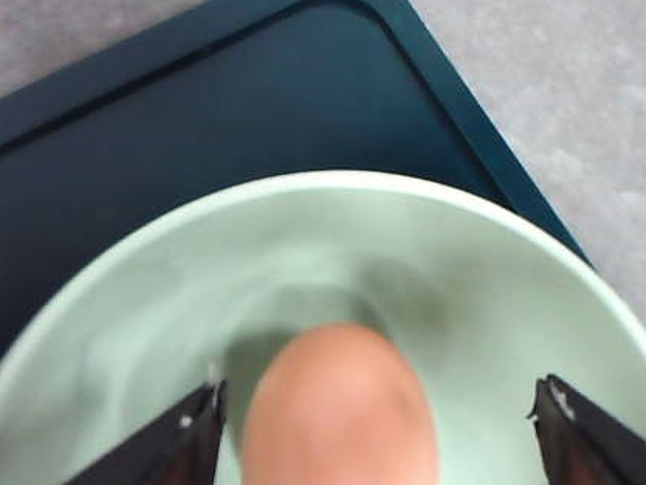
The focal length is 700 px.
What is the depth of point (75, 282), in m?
0.130
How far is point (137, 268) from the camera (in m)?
0.136
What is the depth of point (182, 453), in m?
0.101
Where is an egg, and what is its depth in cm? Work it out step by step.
Location: (340, 443)
Endpoints: (242, 463), (437, 463)
Apparent size = 437 − 242 = 195 px
Real size ≈ 4.0 cm
Distance = focal length × real size / apparent size = 700 × 4.0 / 195 = 14.4 cm
